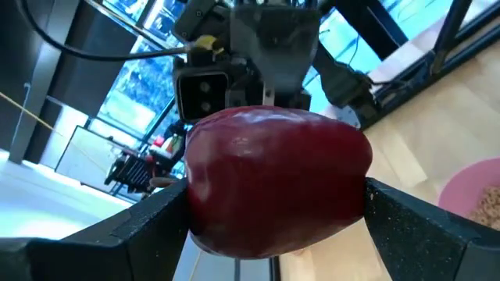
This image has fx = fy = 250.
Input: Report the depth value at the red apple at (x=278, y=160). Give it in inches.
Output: 3.4 in
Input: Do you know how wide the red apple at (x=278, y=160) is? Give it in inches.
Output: 2.7 in
